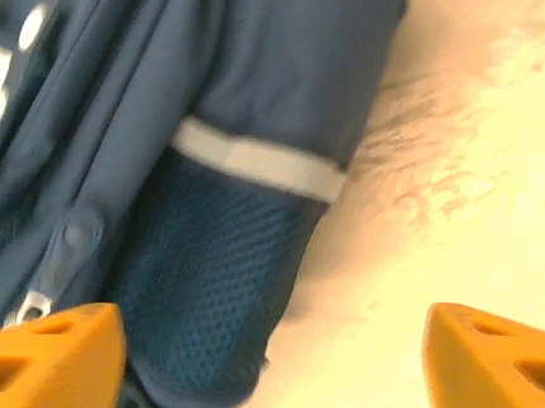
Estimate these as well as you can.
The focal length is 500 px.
- Left or right of the claw is the bag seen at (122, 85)?
= left
- I want to know how far the bag is from the camera. I need it in inches. Roughly is fine. Leave out the unit.
= 7
